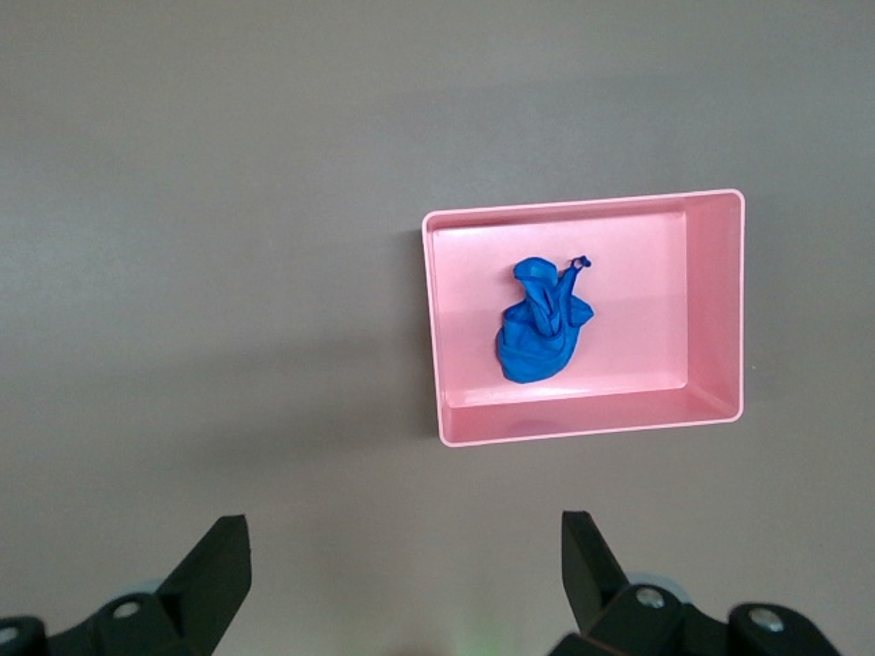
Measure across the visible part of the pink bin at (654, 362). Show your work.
Actual size ~ 33.6 cm
Edges: (431, 330), (742, 307)
Apparent size = sqrt((742 - 431)**2 + (330 - 307)**2) = 312 px
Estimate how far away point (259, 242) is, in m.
0.607
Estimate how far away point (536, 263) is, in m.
0.584
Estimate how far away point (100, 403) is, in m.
0.633
